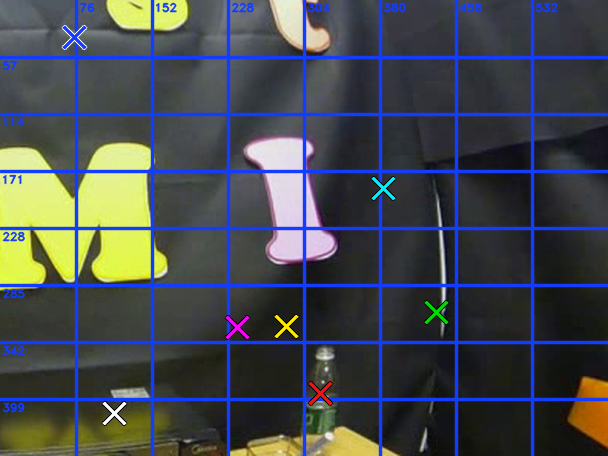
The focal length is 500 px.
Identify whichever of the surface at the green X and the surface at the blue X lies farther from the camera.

the surface at the green X

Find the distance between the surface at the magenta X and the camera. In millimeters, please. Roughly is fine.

~890 millimetres

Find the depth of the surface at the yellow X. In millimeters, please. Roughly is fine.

~956 millimetres

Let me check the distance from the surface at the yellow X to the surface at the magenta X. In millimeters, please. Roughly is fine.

~112 millimetres

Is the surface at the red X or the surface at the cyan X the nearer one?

the surface at the red X

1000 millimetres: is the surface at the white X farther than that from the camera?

no

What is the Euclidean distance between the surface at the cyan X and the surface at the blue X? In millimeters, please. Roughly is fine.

~746 millimetres

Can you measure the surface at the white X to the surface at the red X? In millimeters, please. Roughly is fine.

~346 millimetres

